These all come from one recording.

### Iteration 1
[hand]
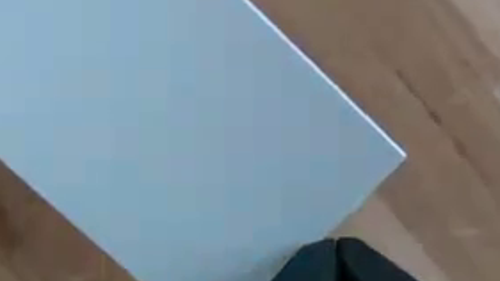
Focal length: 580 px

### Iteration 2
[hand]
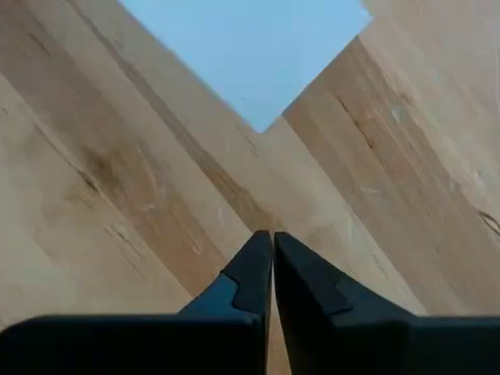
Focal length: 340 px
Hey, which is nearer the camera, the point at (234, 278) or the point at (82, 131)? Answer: The point at (234, 278).
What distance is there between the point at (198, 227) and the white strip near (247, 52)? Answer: Roughly 83 millimetres.
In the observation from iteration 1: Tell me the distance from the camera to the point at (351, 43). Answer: Roughly 144 millimetres.
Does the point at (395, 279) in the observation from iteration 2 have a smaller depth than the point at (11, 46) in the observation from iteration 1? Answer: No.
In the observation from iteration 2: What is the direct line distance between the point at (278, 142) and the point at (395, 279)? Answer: Roughly 88 millimetres.
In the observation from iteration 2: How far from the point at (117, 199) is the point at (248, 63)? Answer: Roughly 87 millimetres.
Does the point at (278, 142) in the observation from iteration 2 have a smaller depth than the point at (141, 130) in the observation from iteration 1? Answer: No.
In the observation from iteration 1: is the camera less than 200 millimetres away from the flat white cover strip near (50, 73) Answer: Yes.
